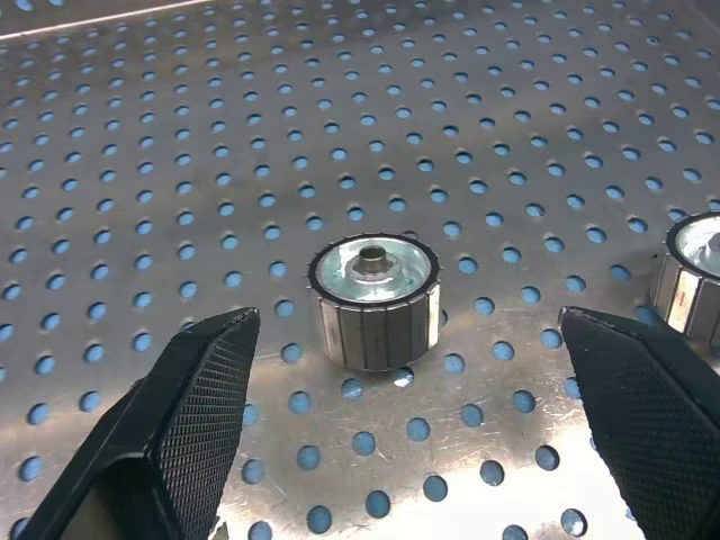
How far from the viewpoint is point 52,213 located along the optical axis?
0.686ft

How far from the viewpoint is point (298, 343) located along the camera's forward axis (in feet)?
0.535

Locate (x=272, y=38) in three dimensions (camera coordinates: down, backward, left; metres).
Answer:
(-0.143, -0.277, 0.049)

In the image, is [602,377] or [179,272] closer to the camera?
[602,377]

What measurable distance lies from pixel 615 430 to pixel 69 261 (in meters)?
0.206

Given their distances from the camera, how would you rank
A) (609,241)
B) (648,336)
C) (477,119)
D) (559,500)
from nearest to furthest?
(648,336) → (559,500) → (609,241) → (477,119)

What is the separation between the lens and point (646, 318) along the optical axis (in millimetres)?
159

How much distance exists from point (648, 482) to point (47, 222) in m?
0.239

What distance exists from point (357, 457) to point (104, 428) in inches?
3.72

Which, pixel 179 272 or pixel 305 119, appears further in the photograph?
pixel 305 119

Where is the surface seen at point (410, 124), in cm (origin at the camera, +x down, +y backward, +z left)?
(-7.2, -22.4, -2.9)

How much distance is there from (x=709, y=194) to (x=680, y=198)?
1.2cm

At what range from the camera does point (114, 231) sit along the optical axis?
20.0 centimetres

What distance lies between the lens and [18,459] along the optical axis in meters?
0.146

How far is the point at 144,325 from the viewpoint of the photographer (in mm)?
172

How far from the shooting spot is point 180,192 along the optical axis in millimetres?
210

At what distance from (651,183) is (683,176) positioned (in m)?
0.013

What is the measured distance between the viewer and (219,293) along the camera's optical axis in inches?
7.03

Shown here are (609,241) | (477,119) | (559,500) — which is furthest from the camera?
(477,119)

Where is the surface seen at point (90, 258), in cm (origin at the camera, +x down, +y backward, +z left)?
(-0.4, -19.2, 11.3)

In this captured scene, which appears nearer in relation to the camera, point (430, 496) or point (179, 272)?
point (430, 496)

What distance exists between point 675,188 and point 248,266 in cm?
18.5

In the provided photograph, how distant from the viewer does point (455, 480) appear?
134 mm
